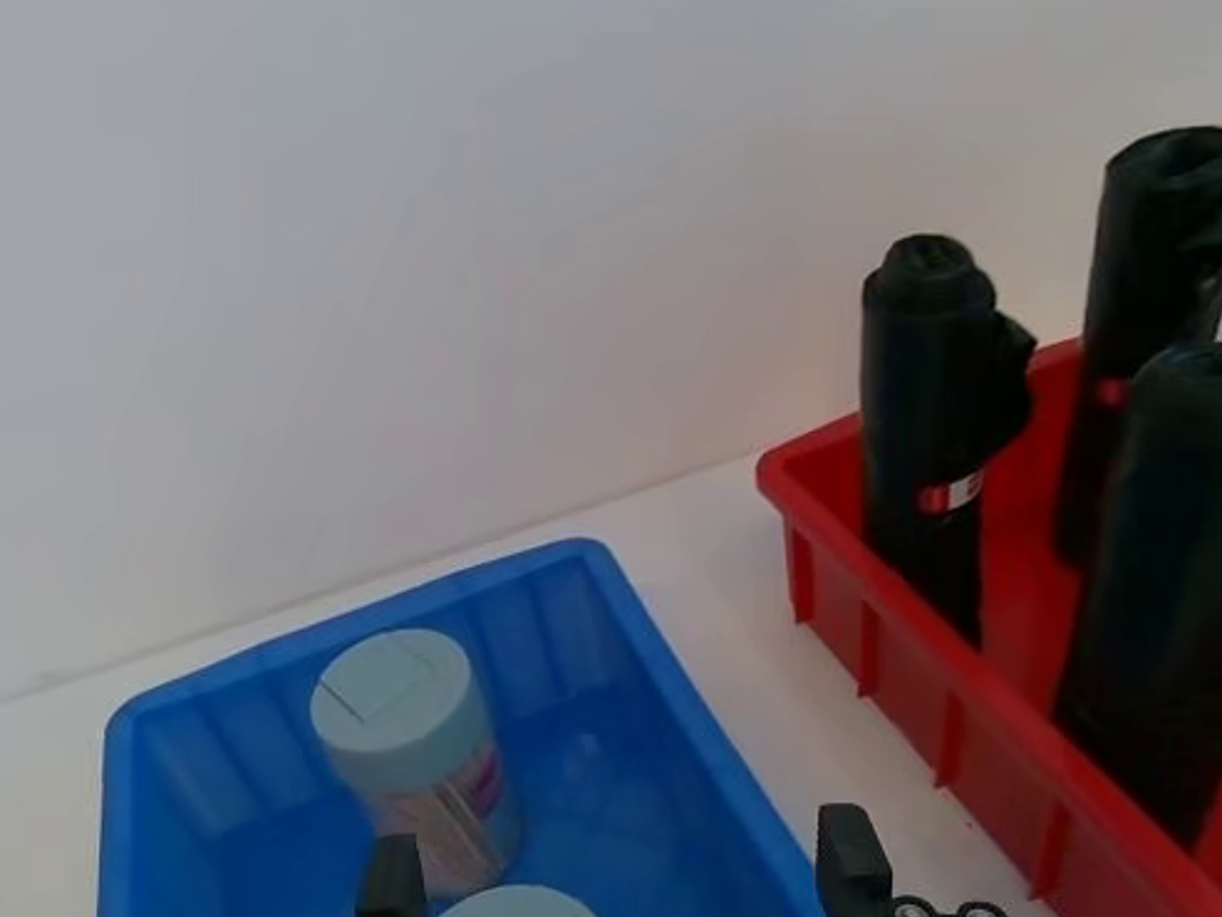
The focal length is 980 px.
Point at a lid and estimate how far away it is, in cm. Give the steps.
Pixel: (395, 705)
Endpoints: (326, 747), (472, 674)
Apparent size = √((472 - 326)² + (747 - 674)²) = 163 px
Physical size ≈ 4.5 cm
Distance = focal length · physical size / apparent size = 980 · 4.5 / 163 = 27.1 cm
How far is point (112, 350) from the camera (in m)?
0.36
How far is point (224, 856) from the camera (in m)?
0.34
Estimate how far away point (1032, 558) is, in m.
0.40
